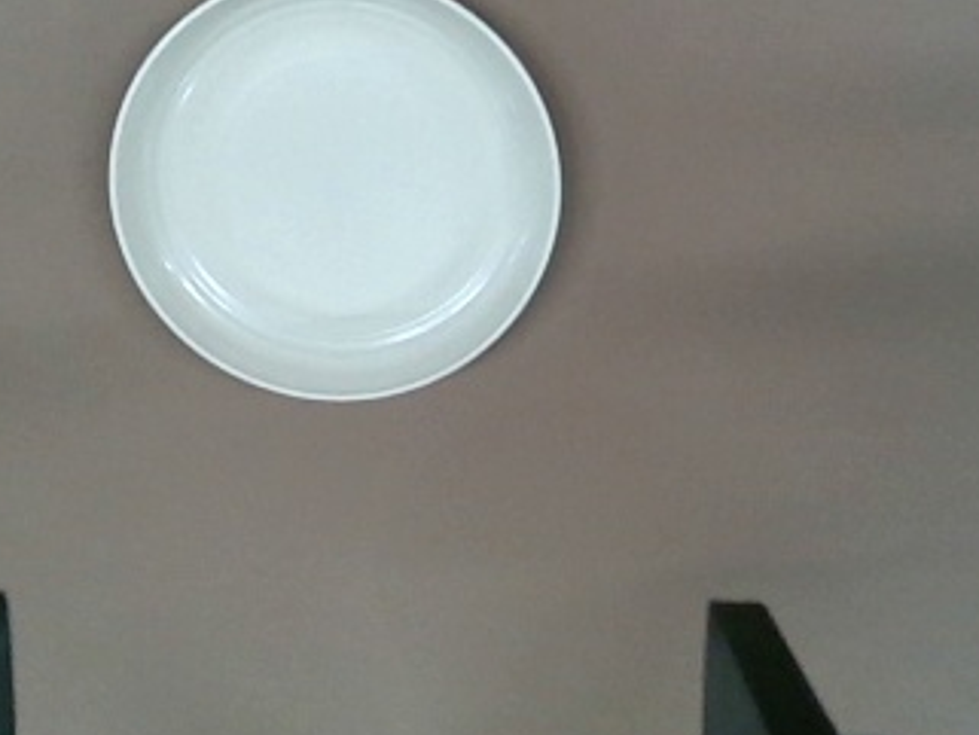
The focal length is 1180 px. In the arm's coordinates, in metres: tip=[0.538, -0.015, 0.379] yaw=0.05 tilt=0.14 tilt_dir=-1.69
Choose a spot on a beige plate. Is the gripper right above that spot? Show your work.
Beige plate: at (333, 178)
Spot straight below the gripper: (433, 120)
Offset right in the picture ≈ -0.044 m
Offset up in the picture ≈ -0.027 m
Picture right, in the arm's axes = (cos(yaw), sin(yaw)) = (cos(0.05), sin(0.05)) = (0.999, 0.050)
Picture up, in the arm's axes = (-sin(yaw), cos(yaw)) = (-0.050, 0.999)
Move = offset right × picture right + offset up × picture up = -0.044 × (0.999, 0.050) + (-0.027) × (-0.050, 0.999) = (-0.043, -0.029) m
Goal = tip + move = (0.538, -0.015) + (-0.043, -0.029) = (0.495, -0.044) m
Distance to move = √((-0.043)² + (-0.029)²) = 0.052 m
Lined up (within 0.02 m)? 0.052 ≥ 0.02, so no
